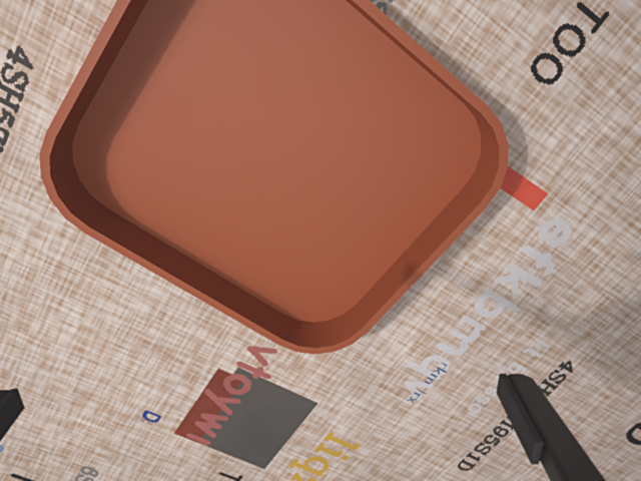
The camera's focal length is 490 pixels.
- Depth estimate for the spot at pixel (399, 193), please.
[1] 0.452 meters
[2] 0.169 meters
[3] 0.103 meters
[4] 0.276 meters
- [4]
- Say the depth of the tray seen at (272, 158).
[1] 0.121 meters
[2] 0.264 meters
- [2]
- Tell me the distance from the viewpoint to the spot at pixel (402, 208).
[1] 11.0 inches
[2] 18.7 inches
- [1]
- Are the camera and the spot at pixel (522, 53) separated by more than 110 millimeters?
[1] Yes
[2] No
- [1]
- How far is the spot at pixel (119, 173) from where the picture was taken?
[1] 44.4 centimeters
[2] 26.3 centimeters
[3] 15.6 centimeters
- [2]
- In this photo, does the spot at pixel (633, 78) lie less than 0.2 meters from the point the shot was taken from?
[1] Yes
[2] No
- [2]
